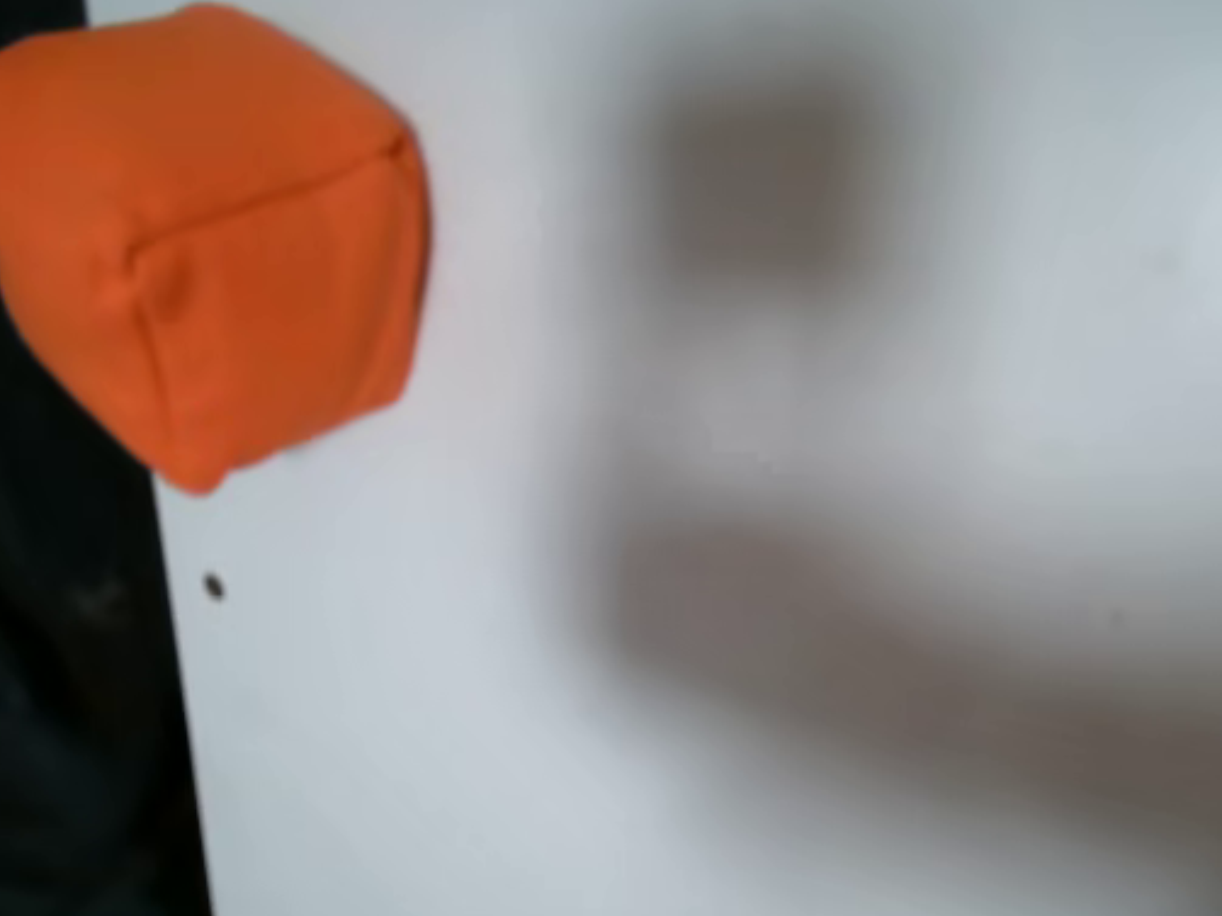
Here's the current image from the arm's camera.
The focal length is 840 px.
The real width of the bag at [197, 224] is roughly 8 cm.
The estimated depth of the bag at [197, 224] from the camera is 13 cm.
